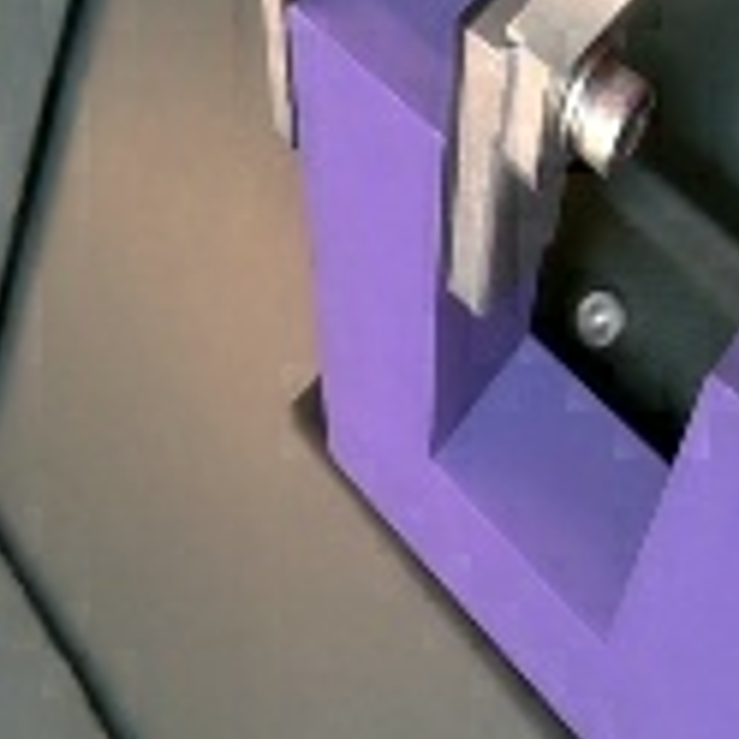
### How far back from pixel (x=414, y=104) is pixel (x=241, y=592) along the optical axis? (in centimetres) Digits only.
17.2

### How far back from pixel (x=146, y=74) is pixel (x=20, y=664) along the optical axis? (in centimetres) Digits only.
4.7

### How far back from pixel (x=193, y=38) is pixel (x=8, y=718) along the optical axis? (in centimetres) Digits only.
5.3

